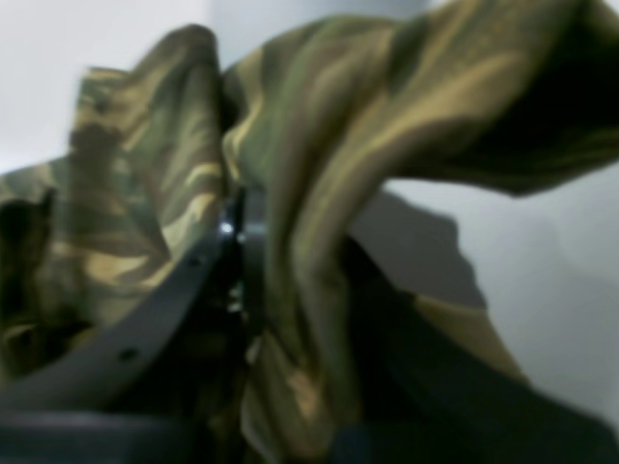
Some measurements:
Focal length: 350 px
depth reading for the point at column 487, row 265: 160 mm
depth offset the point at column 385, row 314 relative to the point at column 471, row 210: -91 mm
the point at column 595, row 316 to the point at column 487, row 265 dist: 41 mm
